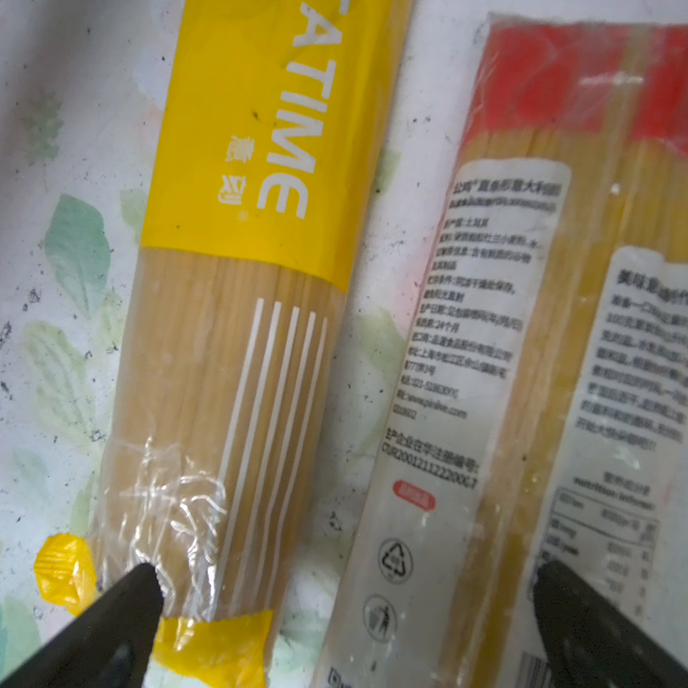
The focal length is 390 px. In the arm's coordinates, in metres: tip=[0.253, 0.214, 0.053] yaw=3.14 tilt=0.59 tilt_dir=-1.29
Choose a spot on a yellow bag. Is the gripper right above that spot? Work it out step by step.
Yellow bag: at (237, 268)
Where the gripper would land: (357, 553)
Gap right in the picture ≈ -0.035 m
Gap up in the picture ≈ 0.080 m
Picture right, in the arm's axes = (cos(yaw), sin(yaw)) = (cos(3.14), sin(3.14)) = (-1.000, 0.002)
Picture up, in the arm's axes = (-sin(yaw), cos(yaw)) = (-0.002, -1.000)
Move = gap right · picture right + gap up · picture up = -0.035 · (-1.000, 0.002) + 0.080 · (-0.002, -1.000) = (0.035, -0.080) m
Target = tip + move = (0.253, 0.214) + (0.035, -0.080) = (0.288, 0.134) m
Distance to move = √(0.035² + (-0.080)²) = 0.087 m
Lined up (within 0.02 m)? 0.087 ≥ 0.02, so no
